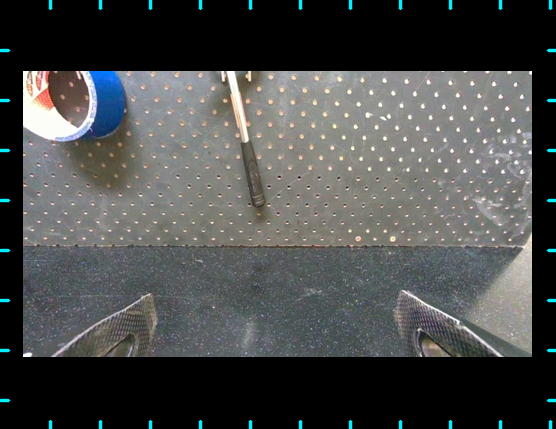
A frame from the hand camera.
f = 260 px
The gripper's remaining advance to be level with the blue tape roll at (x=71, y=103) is 243 millimeters.
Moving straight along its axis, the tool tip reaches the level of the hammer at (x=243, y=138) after 235 millimeters.
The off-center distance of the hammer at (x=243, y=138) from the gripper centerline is 42 millimeters to the left.
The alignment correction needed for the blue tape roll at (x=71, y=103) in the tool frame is 237 millimeters to the left and 48 millimeters up.
